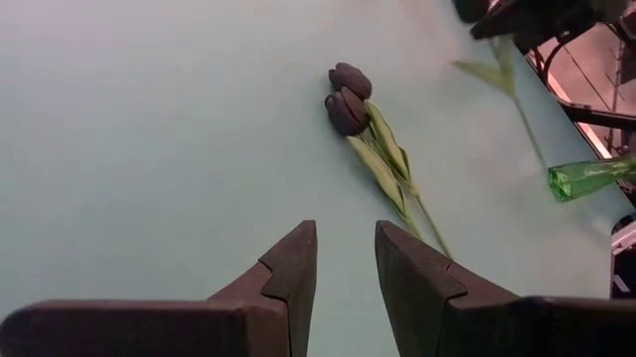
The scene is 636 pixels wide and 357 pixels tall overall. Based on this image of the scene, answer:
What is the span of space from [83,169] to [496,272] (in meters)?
0.39

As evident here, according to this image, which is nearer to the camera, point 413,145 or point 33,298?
point 33,298

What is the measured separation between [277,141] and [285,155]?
0.01m

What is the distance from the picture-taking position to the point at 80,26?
0.722 feet

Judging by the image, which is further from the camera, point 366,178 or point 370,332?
point 366,178

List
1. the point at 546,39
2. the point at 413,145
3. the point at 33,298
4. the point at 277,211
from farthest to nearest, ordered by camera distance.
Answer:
the point at 546,39 > the point at 413,145 > the point at 277,211 > the point at 33,298

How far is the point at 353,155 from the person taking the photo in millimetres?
306

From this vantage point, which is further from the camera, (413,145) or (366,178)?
(413,145)

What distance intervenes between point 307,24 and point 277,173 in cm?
18.1

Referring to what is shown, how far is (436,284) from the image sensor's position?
0.06 meters

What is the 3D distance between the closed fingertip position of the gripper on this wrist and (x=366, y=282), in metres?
0.17

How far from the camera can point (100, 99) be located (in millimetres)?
210

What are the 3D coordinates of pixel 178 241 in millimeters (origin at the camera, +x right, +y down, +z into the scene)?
(-90, 38, 204)

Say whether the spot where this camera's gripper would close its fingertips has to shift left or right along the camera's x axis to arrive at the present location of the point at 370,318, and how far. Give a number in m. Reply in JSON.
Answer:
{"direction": "right", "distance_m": 0.030}

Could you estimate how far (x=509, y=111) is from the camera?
50.8 centimetres

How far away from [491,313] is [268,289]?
38mm

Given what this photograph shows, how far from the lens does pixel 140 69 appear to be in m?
0.23

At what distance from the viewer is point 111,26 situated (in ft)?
0.76

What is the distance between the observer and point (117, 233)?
18.9 cm

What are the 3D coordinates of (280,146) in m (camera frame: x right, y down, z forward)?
(-0.033, -0.029, 0.270)

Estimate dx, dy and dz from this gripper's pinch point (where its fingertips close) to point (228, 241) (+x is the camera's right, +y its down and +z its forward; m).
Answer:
(-0.073, 0.022, 0.111)

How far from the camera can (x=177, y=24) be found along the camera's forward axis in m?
0.26

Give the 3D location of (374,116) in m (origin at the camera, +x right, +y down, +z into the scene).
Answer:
(0.050, -0.060, 0.297)

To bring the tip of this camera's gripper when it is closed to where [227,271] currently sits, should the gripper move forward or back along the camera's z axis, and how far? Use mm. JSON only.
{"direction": "forward", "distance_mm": 104}

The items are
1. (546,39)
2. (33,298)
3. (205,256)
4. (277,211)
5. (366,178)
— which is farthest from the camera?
(546,39)

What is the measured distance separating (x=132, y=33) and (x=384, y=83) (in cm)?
25.2

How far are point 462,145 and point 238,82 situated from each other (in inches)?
11.41
